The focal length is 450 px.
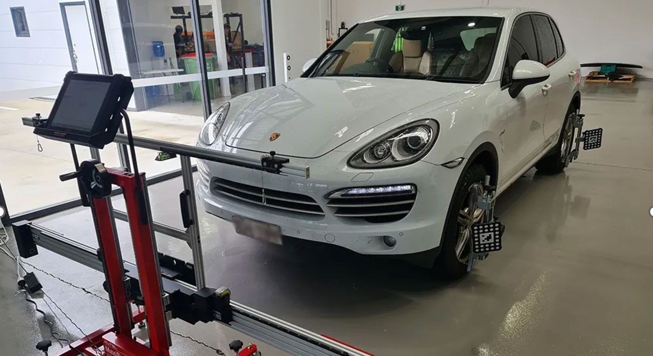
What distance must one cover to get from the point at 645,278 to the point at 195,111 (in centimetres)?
474

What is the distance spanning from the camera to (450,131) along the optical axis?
6.84ft

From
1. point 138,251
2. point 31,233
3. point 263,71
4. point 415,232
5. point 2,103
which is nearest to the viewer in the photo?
point 138,251

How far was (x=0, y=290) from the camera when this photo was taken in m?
2.55

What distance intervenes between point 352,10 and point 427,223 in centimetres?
1285

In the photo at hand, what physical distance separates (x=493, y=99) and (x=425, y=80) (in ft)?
1.38

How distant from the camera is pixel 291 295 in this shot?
2.35 m

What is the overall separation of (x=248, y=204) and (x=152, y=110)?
360cm

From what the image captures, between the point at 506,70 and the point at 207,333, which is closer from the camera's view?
the point at 207,333

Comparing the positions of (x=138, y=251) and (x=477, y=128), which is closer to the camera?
(x=138, y=251)

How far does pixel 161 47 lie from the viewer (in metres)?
5.16

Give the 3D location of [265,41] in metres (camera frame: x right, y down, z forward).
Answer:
(-0.76, -1.70, 5.63)

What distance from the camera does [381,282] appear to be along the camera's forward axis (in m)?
2.45

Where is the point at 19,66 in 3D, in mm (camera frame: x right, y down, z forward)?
(-2390, -870, 3520)

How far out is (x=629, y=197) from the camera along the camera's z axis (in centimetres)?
361

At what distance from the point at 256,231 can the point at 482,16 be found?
2.02 m

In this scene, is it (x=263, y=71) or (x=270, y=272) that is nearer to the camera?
(x=270, y=272)

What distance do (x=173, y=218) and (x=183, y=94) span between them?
2034 mm

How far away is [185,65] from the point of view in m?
4.98

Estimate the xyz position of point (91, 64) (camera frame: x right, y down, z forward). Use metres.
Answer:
(-2.11, -1.02, 4.06)

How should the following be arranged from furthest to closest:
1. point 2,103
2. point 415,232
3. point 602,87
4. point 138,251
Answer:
point 602,87 > point 2,103 > point 415,232 > point 138,251

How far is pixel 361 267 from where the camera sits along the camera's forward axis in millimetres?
2600

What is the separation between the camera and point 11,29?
138 inches
